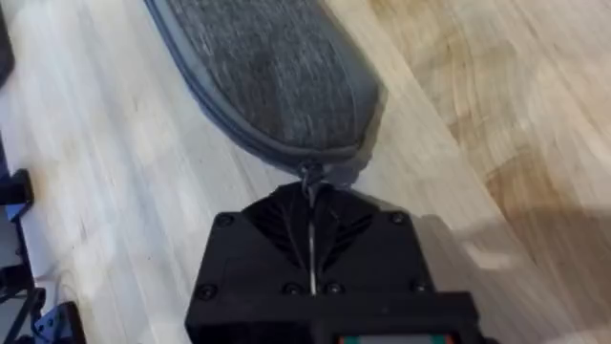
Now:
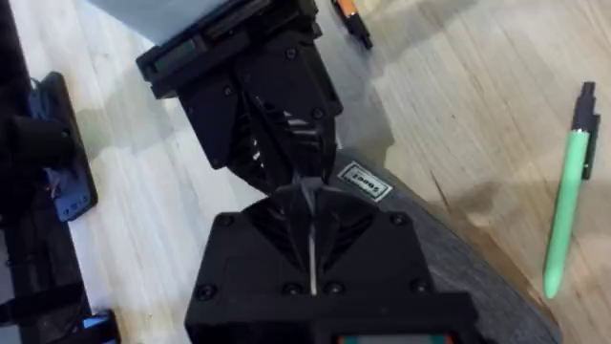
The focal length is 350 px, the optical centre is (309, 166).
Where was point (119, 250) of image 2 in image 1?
[32, 106]
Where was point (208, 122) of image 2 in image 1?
out of view
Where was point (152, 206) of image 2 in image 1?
[57, 49]
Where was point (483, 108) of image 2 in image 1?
out of view
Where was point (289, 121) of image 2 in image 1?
out of view
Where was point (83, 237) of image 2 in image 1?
[4, 107]
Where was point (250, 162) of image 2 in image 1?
out of view
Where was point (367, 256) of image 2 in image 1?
on the gripper
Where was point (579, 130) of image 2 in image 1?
out of view
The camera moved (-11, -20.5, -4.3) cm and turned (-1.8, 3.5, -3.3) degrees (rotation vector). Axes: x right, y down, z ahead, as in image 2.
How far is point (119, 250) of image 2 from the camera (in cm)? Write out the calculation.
Same point in image 1: (32, 106)
Lens distortion: small
Corrected for the turn = (32, 106) rotated by (1.8, -3.5, 3.3) degrees = (-2, 74)
Disparity in y = 74 - 250 = -176 px
Pixels from centre = 74 - 166 = -92 px
Depth = (focal length × move down - pixels from centre × move ahead) / disparity = (350 × (-20.5) - (-92) × (-4.3)) / (-176) = (-7175 - 395.6) / (-176) = -7570.6 / (-176) = 43.0 cm
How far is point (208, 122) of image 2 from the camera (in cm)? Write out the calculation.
Same point in image 1: out of view, so can't triangulate
Depth by eye ≈ 21.5 cm
